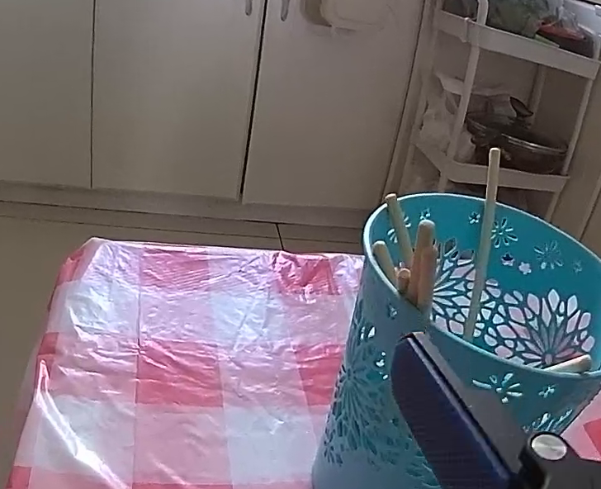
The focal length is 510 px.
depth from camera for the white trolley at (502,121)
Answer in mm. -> I'd say 1084 millimeters.
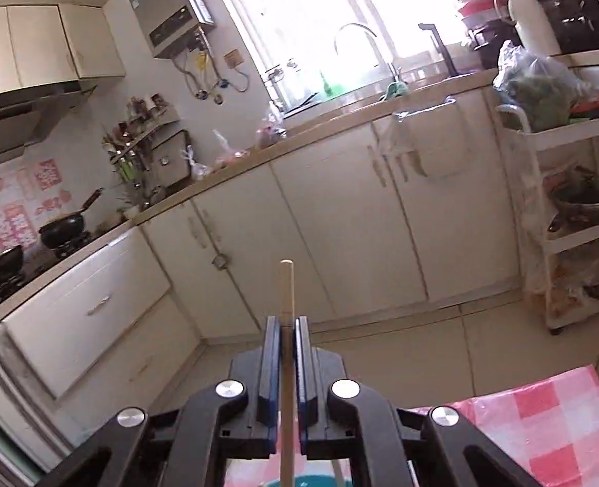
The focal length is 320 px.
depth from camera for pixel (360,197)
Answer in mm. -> I'd say 1009 millimeters.
